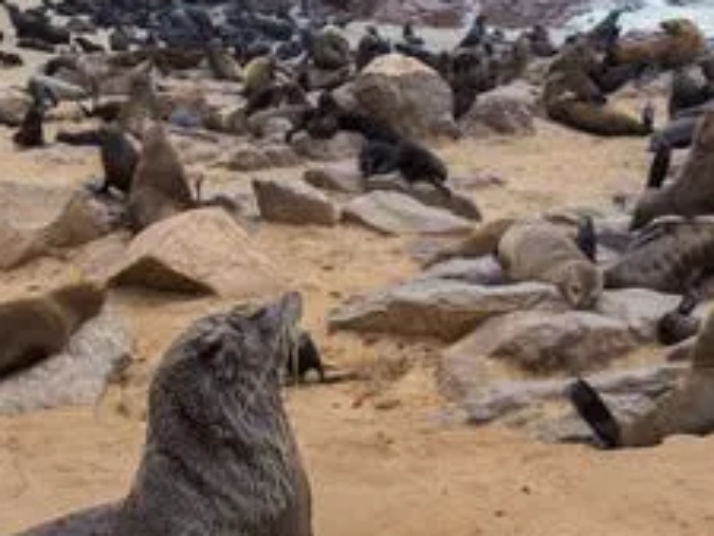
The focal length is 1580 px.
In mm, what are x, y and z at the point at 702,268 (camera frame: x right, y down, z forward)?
(1903, -1, 8583)

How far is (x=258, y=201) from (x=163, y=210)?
672mm

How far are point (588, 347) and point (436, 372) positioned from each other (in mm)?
742

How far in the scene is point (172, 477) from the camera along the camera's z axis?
347 cm

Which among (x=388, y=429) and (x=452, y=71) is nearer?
(x=388, y=429)

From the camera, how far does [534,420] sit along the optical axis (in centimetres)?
639

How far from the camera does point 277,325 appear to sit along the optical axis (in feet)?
11.8

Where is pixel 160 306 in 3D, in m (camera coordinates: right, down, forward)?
(-1.01, 0.20, 8.18)

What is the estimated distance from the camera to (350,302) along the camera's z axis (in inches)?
322

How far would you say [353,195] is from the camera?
10.9m

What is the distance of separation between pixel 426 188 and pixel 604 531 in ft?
20.1

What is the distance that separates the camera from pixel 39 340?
6982mm

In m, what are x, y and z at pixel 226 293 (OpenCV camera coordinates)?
(-0.67, 0.13, 8.25)

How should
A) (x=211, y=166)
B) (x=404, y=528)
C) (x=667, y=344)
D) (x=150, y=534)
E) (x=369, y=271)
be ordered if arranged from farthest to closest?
(x=211, y=166), (x=369, y=271), (x=667, y=344), (x=404, y=528), (x=150, y=534)

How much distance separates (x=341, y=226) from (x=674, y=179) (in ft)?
8.26

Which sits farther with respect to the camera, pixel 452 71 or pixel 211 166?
pixel 452 71

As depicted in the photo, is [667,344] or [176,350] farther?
[667,344]

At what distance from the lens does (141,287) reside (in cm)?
842

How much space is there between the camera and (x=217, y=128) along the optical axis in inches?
531

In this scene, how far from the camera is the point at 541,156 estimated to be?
1321cm

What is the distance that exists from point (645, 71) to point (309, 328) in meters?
10.2

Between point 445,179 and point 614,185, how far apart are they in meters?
1.49

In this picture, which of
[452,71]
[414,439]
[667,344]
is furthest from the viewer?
[452,71]
